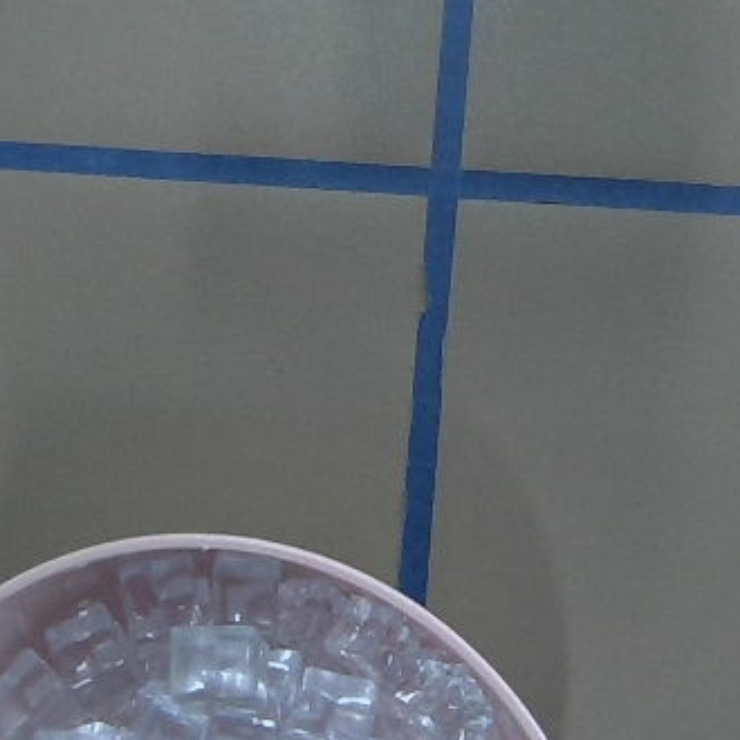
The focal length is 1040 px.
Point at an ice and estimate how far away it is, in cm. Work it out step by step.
Position in the image: (220, 662)
Endpoints: (171, 663), (265, 663)
Size in pixels = 265 - 171 = 94 px
Actual size: about 2.6 cm
Depth = focal length * actual size / size in pixels = 1040 * 2.6 / 94 = 28.8 cm
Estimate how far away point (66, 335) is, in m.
0.367
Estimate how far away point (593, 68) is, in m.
0.355
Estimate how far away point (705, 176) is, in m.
0.350
